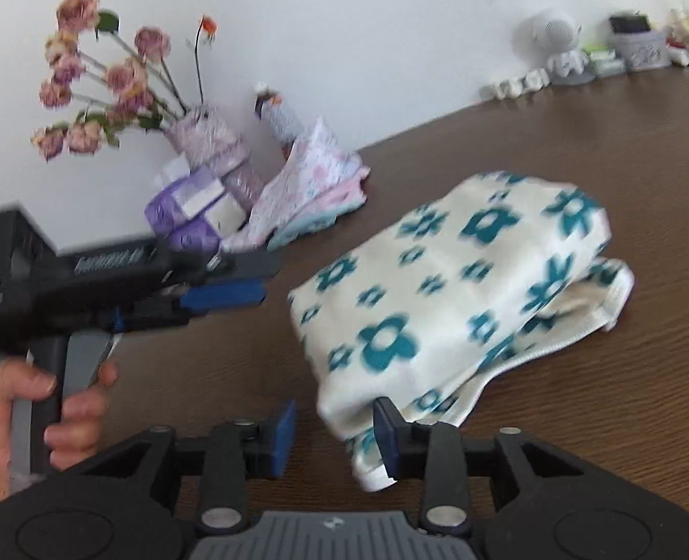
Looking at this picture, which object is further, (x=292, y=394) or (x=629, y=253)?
(x=292, y=394)

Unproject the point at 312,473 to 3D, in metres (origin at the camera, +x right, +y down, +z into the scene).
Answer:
(-0.018, 0.111, 0.200)

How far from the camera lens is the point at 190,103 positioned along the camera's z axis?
687mm

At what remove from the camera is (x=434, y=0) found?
1.745 feet

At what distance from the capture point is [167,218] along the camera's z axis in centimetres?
62.7

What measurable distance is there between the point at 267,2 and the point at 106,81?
325 mm

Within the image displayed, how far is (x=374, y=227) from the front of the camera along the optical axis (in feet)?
1.354

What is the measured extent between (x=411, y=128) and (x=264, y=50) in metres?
0.323

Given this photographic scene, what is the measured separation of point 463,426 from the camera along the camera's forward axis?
0.586ft

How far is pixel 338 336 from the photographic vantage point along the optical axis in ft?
0.582

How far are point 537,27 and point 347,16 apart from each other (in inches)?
13.08

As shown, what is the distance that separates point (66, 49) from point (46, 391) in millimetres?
669

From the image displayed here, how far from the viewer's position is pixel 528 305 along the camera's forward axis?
159 millimetres

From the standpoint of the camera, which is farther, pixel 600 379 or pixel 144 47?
pixel 144 47

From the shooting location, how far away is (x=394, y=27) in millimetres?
580

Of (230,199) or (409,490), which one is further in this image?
(230,199)

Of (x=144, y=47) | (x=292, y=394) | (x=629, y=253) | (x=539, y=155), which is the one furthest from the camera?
(x=144, y=47)

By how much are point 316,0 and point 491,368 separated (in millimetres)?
690

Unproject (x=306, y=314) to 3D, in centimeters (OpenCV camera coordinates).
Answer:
(-2.0, 1.8, 20.5)

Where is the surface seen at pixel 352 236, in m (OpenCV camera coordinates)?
(0.009, -0.048, 0.420)

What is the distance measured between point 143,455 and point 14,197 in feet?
5.071

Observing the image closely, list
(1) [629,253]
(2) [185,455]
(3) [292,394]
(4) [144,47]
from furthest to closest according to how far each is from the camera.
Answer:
(4) [144,47] → (3) [292,394] → (1) [629,253] → (2) [185,455]

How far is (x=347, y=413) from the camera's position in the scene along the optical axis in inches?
6.11
